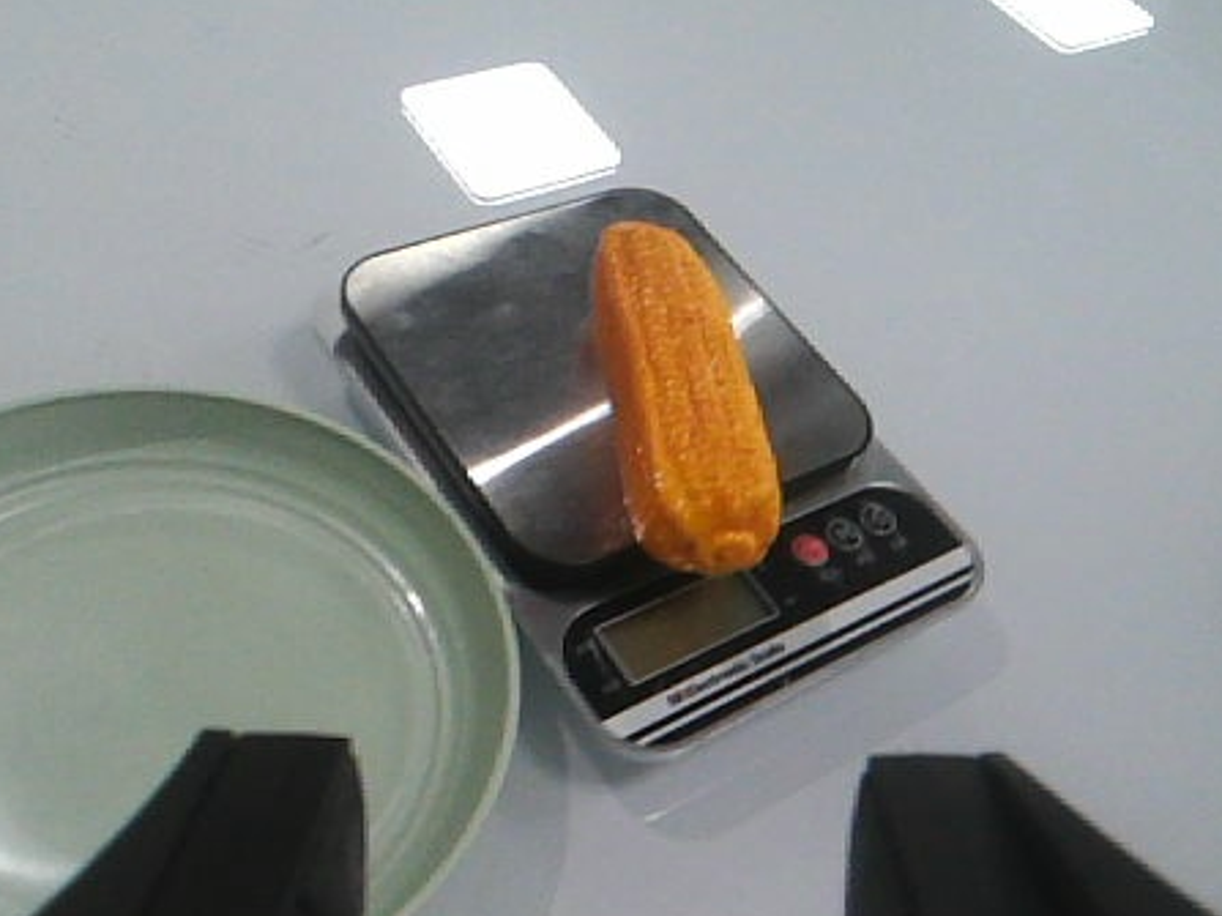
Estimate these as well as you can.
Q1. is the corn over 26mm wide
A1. Yes.

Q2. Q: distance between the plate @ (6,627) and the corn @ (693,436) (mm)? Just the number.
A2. 195

